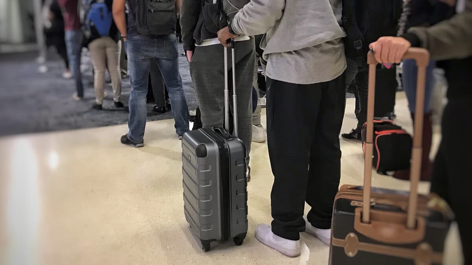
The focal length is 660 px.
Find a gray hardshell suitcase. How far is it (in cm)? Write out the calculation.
Location: (215, 180)
Edge pixels: (207, 250), (225, 48)
Size in the image = √((225 − 207)² + (250 − 48)²) = 203 px
Physical size ≈ 92.1 cm
Distance = focal length × physical size / size in the image = 660 × 92.1 / 203 = 299.4 cm
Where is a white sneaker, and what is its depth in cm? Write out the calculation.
Location: (277, 241)
Edge pixels: (255, 229), (299, 253)
Size in the image = √((299 − 255)² + (253 − 229)²) = 50 px
Physical size ≈ 22.9 cm
Distance = focal length × physical size / size in the image = 660 × 22.9 / 50 = 302.3 cm
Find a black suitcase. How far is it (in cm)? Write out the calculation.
Location: (389, 208)
Edge pixels: (382, 263), (410, 48)
Size in the image = √((410 − 382)² + (263 − 48)²) = 217 px
Physical size ≈ 70.7 cm
Distance = focal length × physical size / size in the image = 660 × 70.7 / 217 = 215.0 cm
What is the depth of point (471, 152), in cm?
192.8
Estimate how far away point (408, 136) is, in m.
2.078
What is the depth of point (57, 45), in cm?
247.7
